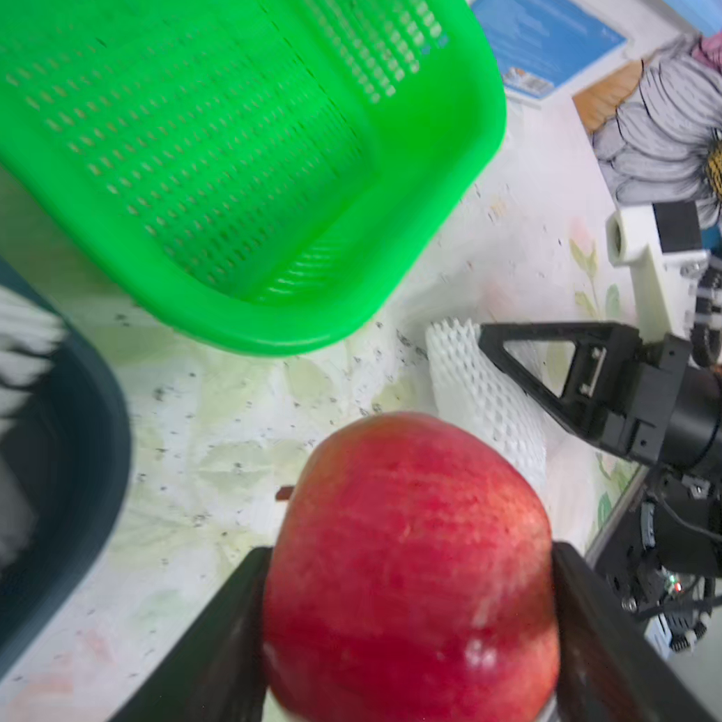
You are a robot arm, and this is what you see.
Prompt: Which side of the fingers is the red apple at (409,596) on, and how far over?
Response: 0.1 cm to the left

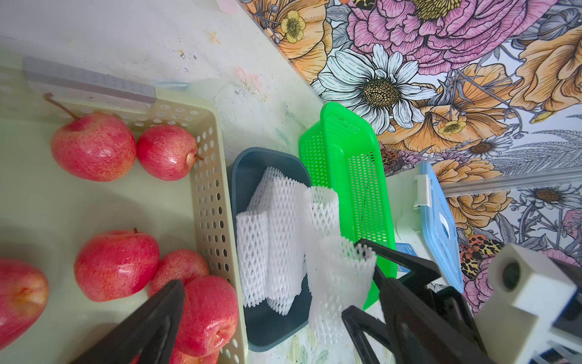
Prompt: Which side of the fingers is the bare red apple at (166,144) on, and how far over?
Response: 12.7 cm to the left

